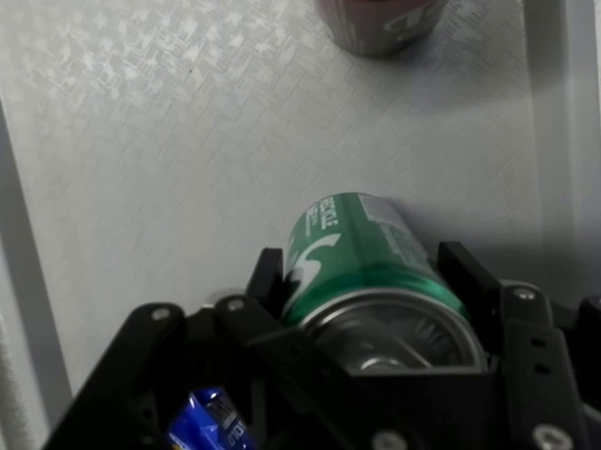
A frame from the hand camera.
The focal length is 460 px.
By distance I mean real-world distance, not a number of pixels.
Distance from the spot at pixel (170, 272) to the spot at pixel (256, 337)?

15.8 centimeters

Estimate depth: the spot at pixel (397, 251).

14.3 centimeters

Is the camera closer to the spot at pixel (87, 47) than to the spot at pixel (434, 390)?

no

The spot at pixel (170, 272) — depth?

24.6 centimeters

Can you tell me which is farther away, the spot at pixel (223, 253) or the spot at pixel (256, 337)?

the spot at pixel (223, 253)

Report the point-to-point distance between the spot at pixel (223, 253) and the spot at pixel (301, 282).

10.8 centimeters

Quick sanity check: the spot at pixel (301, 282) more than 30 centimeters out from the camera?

no

